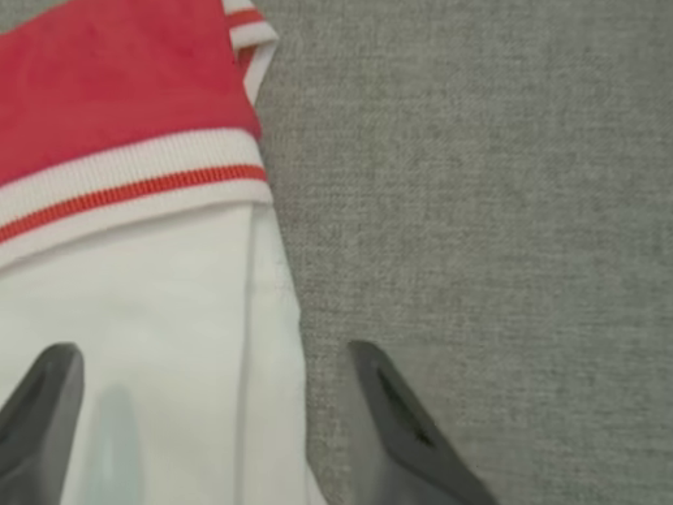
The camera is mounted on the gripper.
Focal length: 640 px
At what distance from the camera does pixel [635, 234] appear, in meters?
0.147 m
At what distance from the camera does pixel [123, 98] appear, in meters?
0.128 m
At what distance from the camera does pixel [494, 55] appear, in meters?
0.161 m
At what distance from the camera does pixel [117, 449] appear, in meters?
0.113 m
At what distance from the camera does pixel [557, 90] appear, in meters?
0.159 m
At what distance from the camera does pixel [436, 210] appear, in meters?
0.146 m
